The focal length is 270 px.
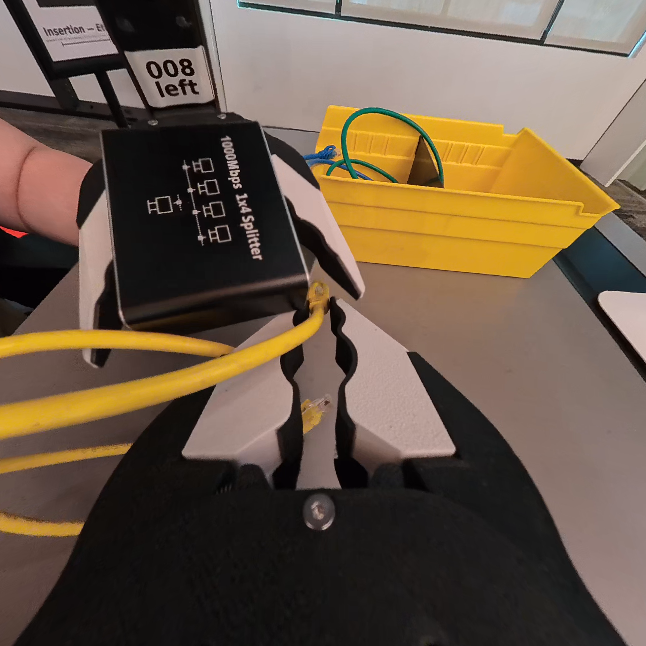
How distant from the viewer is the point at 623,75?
7.022 ft

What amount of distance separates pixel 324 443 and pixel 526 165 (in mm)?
436

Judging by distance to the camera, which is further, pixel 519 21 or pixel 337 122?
pixel 519 21

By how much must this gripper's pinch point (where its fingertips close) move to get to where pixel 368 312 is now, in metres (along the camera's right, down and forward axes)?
(0.049, 0.000, 0.130)

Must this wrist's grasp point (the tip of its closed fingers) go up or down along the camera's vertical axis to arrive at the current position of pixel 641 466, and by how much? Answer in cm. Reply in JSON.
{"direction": "down", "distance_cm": 12.3}

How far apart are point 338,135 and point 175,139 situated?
0.346 m

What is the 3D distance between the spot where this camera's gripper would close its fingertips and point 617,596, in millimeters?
249

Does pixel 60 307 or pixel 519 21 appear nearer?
pixel 60 307

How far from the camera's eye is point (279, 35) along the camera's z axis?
2.000 m

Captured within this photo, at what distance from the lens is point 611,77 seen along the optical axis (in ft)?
7.062

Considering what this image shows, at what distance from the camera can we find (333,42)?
6.647 ft

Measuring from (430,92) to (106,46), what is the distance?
250.7 cm

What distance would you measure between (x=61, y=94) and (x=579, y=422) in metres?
1.973

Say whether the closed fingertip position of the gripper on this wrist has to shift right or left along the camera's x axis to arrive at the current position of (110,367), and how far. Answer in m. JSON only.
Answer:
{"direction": "left", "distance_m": 0.174}

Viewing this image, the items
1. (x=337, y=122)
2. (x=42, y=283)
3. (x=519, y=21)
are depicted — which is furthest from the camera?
(x=519, y=21)

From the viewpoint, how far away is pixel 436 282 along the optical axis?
321 millimetres

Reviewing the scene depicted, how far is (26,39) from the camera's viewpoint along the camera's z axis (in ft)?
1.611

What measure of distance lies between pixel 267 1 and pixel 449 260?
2.750m

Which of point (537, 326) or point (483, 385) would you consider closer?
point (483, 385)

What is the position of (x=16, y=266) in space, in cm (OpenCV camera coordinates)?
(-47.1, -8.7, 41.7)

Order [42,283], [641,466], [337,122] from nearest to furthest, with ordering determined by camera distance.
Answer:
[641,466], [337,122], [42,283]

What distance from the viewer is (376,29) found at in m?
1.978

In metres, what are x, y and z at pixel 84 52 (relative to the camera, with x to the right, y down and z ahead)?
(-0.491, -0.556, 0.558)

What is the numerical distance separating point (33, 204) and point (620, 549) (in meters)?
0.559

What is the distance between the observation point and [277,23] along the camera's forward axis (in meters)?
1.957

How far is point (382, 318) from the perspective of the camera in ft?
0.921

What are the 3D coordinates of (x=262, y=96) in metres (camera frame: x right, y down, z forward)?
(-0.502, -1.895, 2.267)
